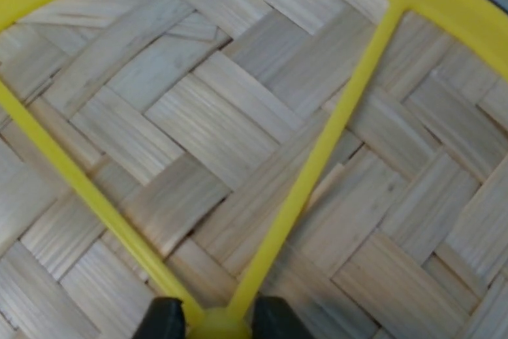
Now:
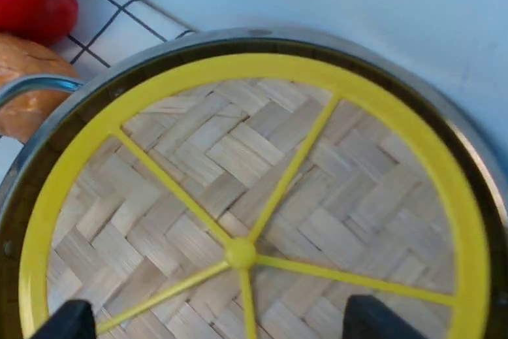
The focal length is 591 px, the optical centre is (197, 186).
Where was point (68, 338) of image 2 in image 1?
on the gripper
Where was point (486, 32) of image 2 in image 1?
out of view
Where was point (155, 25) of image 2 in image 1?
out of view
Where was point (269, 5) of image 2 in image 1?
out of view
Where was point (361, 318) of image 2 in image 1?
on the gripper
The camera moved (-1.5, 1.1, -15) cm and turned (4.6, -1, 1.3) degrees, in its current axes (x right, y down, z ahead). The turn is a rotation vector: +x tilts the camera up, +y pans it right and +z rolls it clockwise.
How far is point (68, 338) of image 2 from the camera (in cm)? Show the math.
Match in image 1: it moves with the camera, so can't triangulate
Depth by eye ≈ 9.8 cm
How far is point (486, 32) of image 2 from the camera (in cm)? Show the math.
Match in image 1: out of view, so can't triangulate
Depth by eye ≈ 23.7 cm
